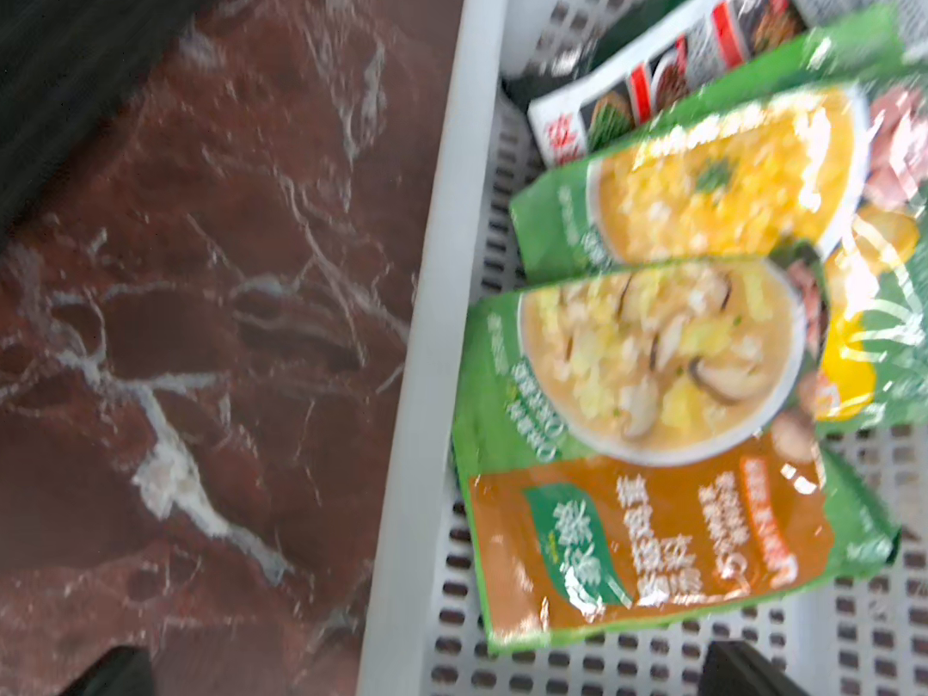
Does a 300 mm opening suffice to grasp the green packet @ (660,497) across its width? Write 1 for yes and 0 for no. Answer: 1
